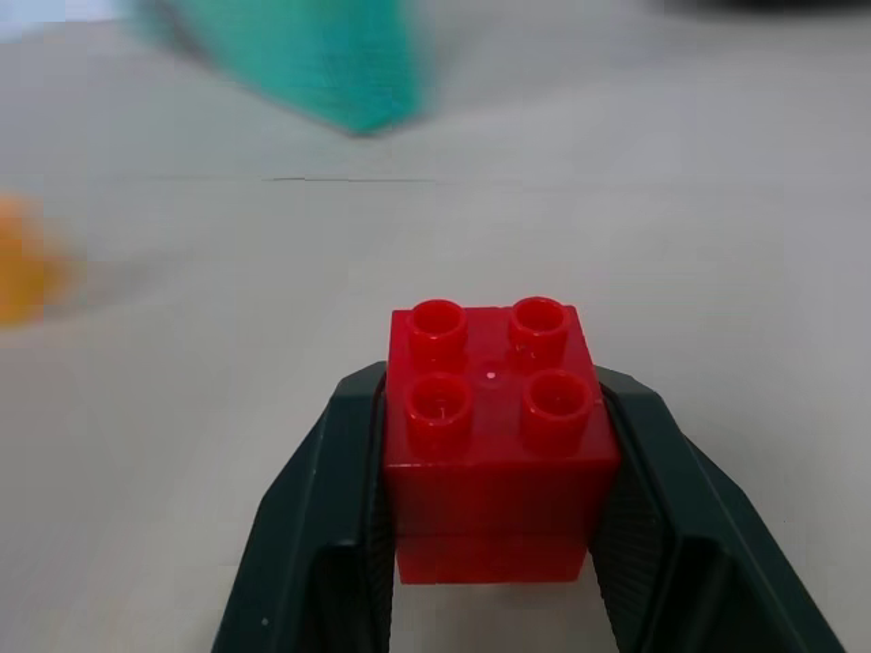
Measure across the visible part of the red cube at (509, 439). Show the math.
Actual span ≈ 2.9 cm
Endpoints: (385, 439), (614, 439)
Span in the image = 614 - 385 = 229 px
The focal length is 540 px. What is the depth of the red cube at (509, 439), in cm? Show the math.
Depth = focal length × actual span / span in the image = 540 × 2.9 / 229 = 6.8 cm
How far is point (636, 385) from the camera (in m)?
0.08
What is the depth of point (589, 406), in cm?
6.5
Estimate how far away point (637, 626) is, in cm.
6.5
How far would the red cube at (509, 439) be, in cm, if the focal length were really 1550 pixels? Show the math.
Depth = focal length × actual span / span in the image = 1550 × 2.9 / 229 = 19.6 cm
